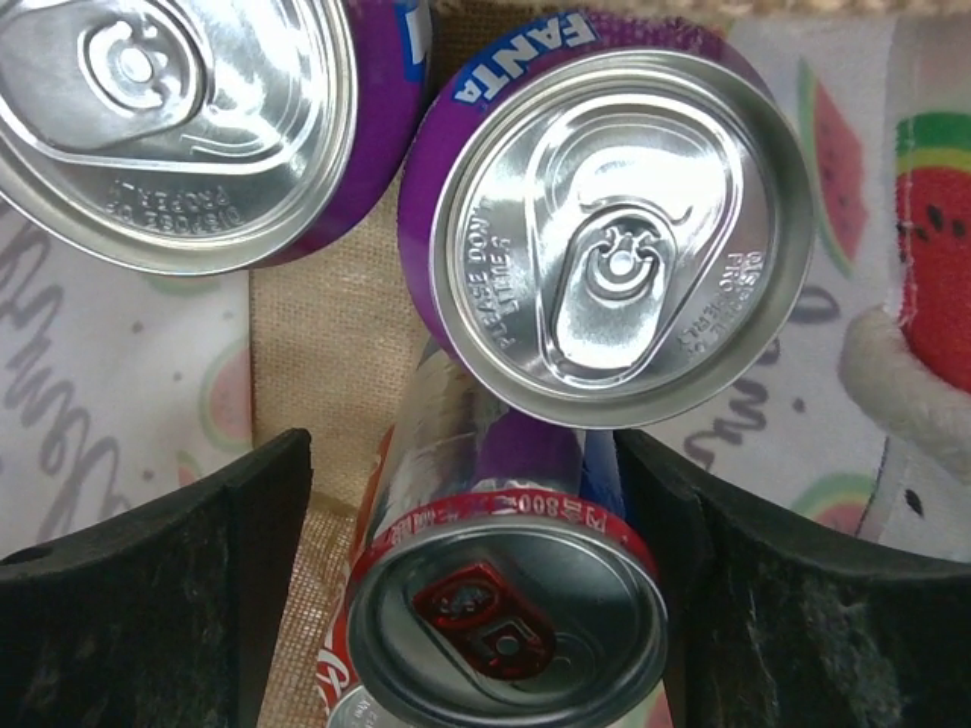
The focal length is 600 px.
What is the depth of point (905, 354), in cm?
7.6
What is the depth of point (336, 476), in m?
0.246
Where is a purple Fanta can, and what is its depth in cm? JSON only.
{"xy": [607, 228], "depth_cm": 8.1}
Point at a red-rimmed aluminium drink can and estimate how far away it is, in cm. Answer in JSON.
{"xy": [509, 607], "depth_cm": 9.1}
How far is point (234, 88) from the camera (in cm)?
7.5
